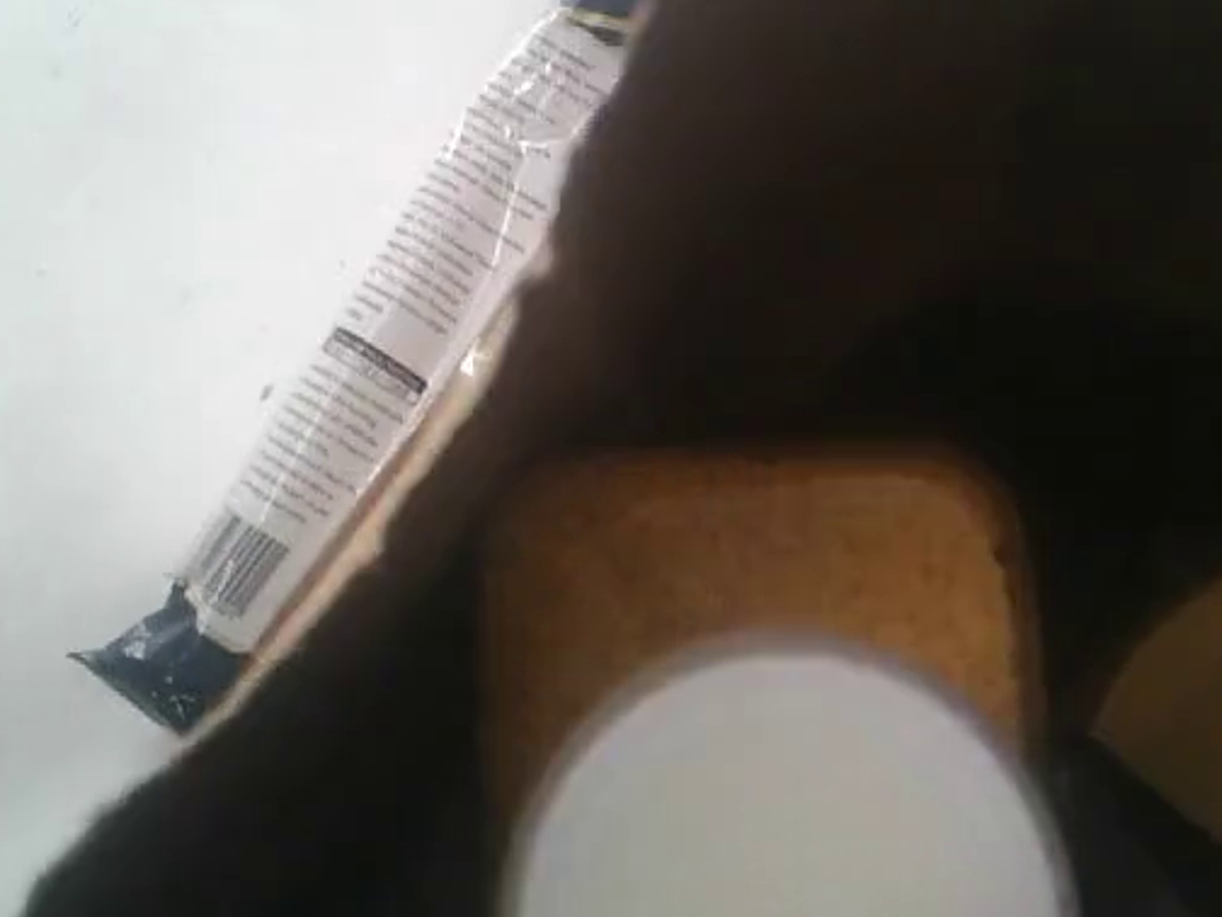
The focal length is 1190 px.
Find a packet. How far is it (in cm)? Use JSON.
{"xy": [478, 217], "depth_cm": 34.9}
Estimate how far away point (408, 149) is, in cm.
36.8
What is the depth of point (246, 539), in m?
0.325
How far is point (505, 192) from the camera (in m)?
0.350
